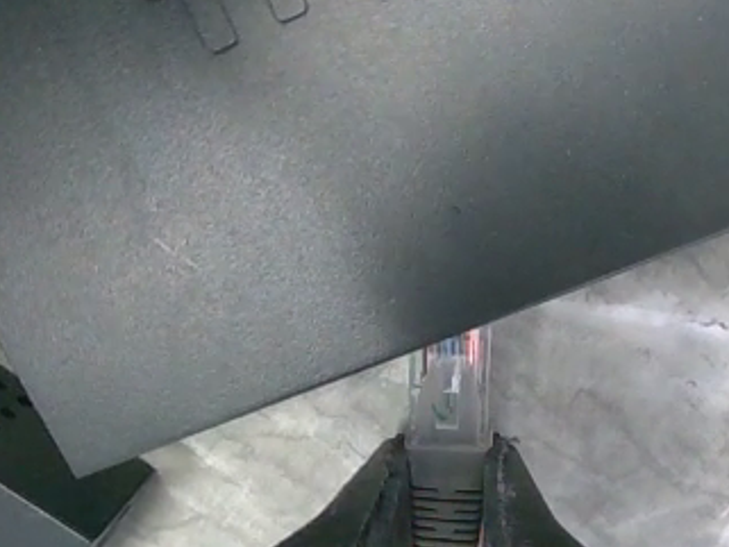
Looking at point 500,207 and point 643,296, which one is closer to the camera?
point 500,207

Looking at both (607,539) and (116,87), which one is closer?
(116,87)

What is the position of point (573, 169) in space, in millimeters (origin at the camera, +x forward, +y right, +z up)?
(110, 26, 13)

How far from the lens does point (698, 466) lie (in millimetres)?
142

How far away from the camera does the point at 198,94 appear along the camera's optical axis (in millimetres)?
115

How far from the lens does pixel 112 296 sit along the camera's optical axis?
123 millimetres

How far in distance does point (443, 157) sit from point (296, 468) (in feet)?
0.220

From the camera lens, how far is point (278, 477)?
0.508ft

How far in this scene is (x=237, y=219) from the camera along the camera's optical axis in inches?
4.65

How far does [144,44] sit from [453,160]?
0.040 meters

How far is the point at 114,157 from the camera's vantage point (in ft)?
0.389

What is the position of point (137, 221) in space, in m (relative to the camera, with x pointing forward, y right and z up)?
(0.120, -0.029, 0.006)

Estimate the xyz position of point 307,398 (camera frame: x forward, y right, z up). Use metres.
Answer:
(0.151, -0.009, -0.021)

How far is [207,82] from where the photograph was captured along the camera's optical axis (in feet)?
0.375

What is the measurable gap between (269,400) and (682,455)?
2.72 inches

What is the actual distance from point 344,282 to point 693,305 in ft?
0.189

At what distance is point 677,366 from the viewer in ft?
0.456

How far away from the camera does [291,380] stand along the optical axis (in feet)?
0.403

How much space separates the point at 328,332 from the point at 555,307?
0.040 metres

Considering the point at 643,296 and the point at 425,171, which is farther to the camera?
the point at 643,296
